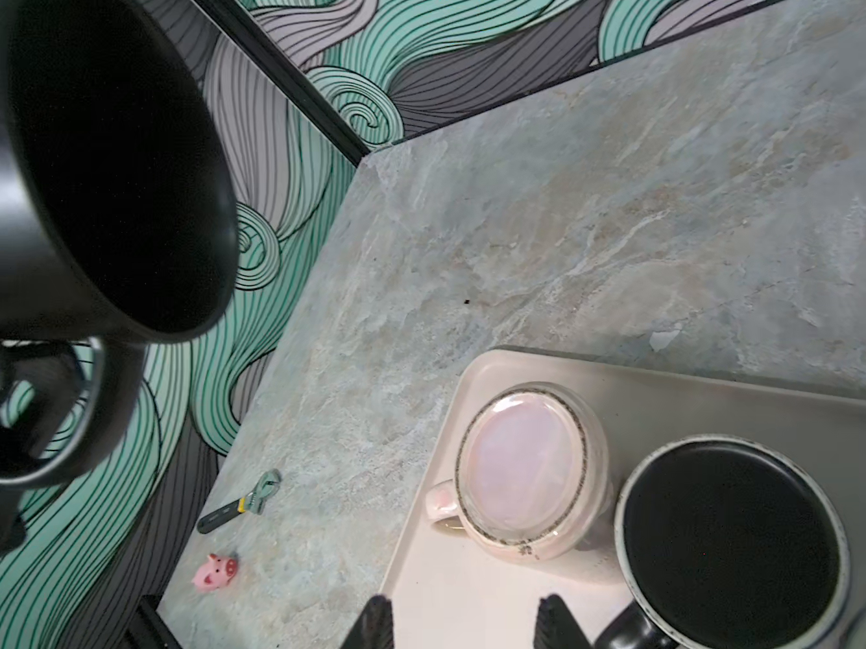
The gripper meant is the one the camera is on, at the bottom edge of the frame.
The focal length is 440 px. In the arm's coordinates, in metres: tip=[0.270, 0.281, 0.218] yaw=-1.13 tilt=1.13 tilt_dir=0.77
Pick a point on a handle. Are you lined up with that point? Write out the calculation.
Handle: at (632, 646)
Where the gripper would land, going straight down: (635, 644)
Offset right in the picture ≈ -0.002 m
Offset up in the picture ≈ 0.000 m
Picture right, in the arm's axes = (cos(yaw), sin(yaw)) = (cos(-1.13), sin(-1.13)) = (0.427, -0.904)
Picture up, in the arm's axes = (-sin(yaw), cos(yaw)) = (0.904, 0.427)
Move = offset right × picture right + offset up × picture up = -0.002 × (0.427, -0.904) + 0.000 × (0.904, 0.427) = (-0.001, 0.002) m
Target = tip + move = (0.270, 0.281) + (-0.001, 0.002) = (0.269, 0.283) m
Distance to move = √((-0.001)² + 0.002²) = 0.002 m
Lined up (within 0.02 m)? 0.002 < 0.02, so yes
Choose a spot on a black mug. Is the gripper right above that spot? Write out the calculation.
Black mug: at (731, 538)
Where the gripper would land, going straight down: (635, 644)
Offset right in the picture ≈ 0.048 m
Offset up in the picture ≈ 0.033 m
Picture right, in the arm's axes = (cos(yaw), sin(yaw)) = (cos(-1.13), sin(-1.13)) = (0.427, -0.904)
Picture up, in the arm's axes = (-sin(yaw), cos(yaw)) = (0.904, 0.427)
Move = offset right × picture right + offset up × picture up = 0.048 × (0.427, -0.904) + 0.033 × (0.904, 0.427) = (0.050, -0.029) m
Target = tip + move = (0.270, 0.281) + (0.050, -0.029) = (0.320, 0.252) m
Distance to move = √(0.050² + (-0.029)²) = 0.058 m
Lined up (within 0.02 m)? 0.058 ≥ 0.02, so no
